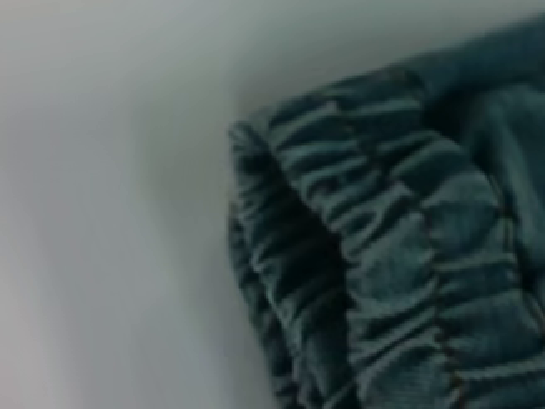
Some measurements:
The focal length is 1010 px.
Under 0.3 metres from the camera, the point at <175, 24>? Yes
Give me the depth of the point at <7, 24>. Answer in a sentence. The point at <7, 24> sits 21.3 centimetres from the camera.
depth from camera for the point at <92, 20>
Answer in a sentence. The camera sees the point at <92, 20> at a depth of 22.1 centimetres.
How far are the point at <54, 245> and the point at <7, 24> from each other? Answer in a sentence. The actual distance between the point at <54, 245> and the point at <7, 24> is close to 4.8 centimetres.
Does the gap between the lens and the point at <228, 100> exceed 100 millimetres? Yes
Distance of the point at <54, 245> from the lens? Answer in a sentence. Measured from the camera, the point at <54, 245> is 20.3 centimetres away.
